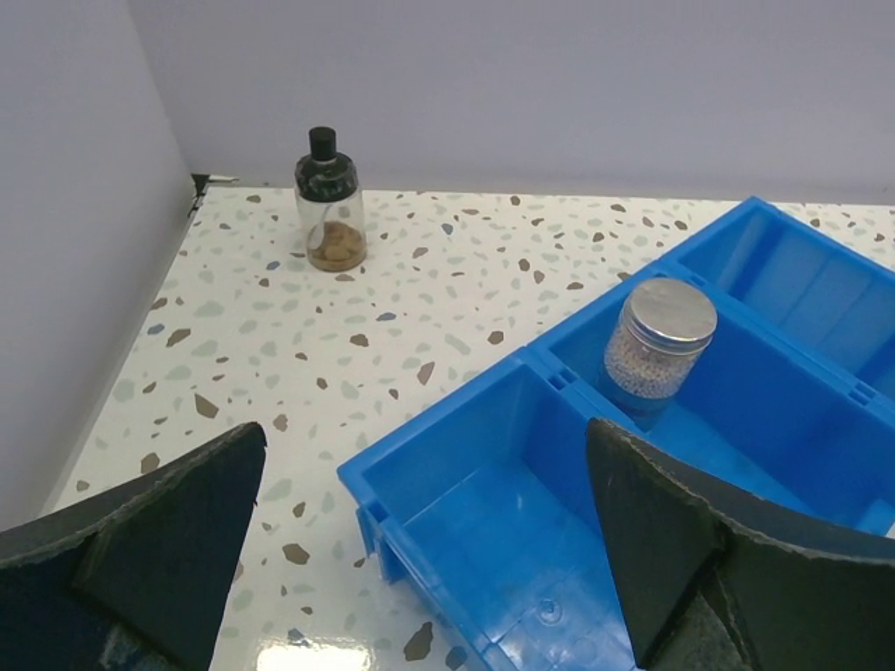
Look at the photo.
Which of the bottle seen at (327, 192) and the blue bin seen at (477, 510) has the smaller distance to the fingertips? blue bin
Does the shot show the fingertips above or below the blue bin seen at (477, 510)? above
